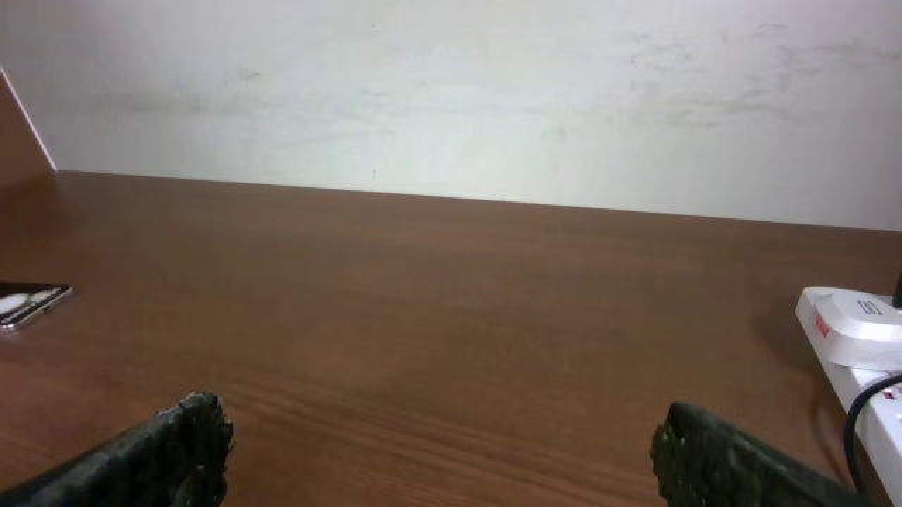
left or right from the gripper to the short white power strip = right
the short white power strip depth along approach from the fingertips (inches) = 6.4
